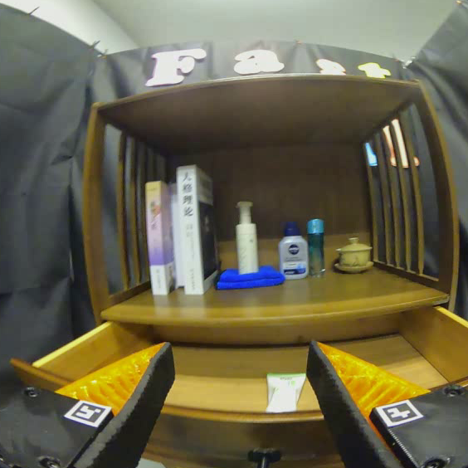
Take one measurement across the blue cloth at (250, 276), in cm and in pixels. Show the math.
Actual span ≈ 12.4 cm
Edge pixels: (218, 280), (281, 274)
Apparent span = √((281 − 218)² + (280 − 274)²) = 63 px
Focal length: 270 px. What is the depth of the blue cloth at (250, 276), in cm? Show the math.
Depth = focal length × actual span ÷ apparent span = 270 × 12.4 ÷ 63 = 53.1 cm
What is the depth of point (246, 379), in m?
0.344
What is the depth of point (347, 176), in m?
0.672
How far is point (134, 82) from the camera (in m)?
1.068
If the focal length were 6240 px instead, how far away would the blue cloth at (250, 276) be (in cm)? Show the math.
Depth = focal length × actual span ÷ apparent span = 6240 × 12.4 ÷ 63 = 1228.2 cm
